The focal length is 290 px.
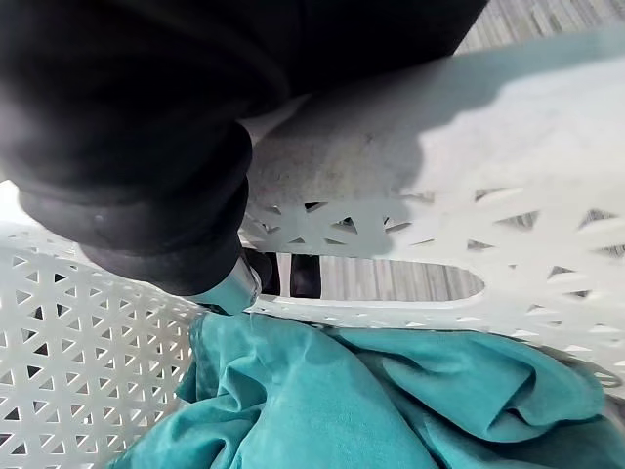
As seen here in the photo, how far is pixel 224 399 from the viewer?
0.15 metres

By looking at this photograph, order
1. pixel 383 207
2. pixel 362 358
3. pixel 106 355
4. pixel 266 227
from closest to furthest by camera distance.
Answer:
1. pixel 383 207
2. pixel 266 227
3. pixel 362 358
4. pixel 106 355

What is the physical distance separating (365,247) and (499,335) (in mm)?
63

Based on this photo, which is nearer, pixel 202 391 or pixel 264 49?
pixel 264 49

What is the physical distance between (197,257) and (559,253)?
74mm

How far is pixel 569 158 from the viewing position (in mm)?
44

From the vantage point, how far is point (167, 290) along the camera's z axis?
0.07 metres

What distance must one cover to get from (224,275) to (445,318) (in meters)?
0.08

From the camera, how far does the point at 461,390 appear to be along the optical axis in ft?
0.34

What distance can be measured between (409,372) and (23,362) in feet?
0.59

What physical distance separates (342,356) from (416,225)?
0.08 m

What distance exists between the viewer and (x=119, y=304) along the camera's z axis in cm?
17.8

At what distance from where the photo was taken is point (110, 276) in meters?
0.17

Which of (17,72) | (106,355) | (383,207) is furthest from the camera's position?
(106,355)

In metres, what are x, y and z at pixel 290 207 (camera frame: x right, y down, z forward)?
(-0.003, -0.009, 0.070)

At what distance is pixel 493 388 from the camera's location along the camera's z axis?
9.8 centimetres

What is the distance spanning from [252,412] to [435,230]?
5.06 inches

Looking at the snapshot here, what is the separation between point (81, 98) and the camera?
3.7 centimetres

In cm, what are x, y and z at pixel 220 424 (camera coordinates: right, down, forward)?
(-4.1, 8.5, 14.4)

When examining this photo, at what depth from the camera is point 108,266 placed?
0.208 ft

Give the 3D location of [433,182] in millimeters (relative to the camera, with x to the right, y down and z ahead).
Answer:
(23, -12, 53)

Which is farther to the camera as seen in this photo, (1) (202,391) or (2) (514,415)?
(1) (202,391)
